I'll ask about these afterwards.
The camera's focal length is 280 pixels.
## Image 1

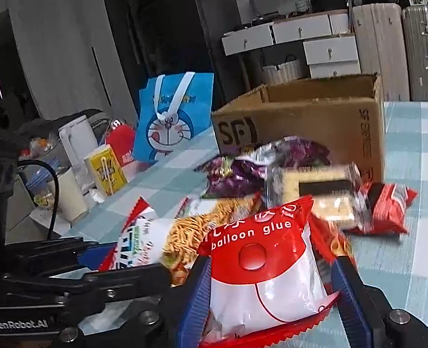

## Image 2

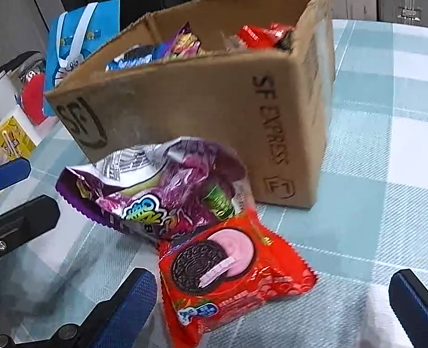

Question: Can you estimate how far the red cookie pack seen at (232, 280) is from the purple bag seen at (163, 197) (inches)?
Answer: 2.3 inches

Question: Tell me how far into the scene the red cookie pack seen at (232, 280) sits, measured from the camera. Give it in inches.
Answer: 5.7 inches

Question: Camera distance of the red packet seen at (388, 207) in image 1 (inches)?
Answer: 9.1 inches

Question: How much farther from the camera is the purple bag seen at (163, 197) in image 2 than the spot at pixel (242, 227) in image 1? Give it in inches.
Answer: 0.9 inches

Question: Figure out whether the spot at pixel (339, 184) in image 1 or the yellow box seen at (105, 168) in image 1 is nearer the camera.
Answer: the spot at pixel (339, 184) in image 1

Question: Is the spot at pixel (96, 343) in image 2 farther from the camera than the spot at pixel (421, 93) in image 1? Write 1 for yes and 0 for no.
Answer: 0

